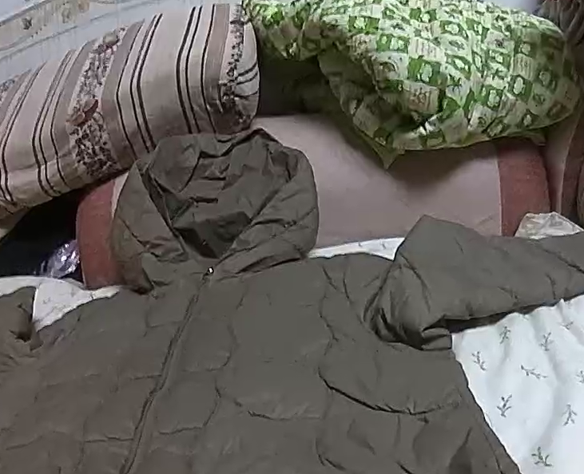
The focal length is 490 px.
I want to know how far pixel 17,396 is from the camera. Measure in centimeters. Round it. 45 cm from the camera.
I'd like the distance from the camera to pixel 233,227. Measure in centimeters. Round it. I'd estimate 71 cm.
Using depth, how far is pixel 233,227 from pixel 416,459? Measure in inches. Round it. approx 19 in
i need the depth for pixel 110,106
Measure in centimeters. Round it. Depth: 76 cm.
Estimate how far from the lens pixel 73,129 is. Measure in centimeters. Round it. Close to 77 cm.
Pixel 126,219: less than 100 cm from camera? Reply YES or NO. YES
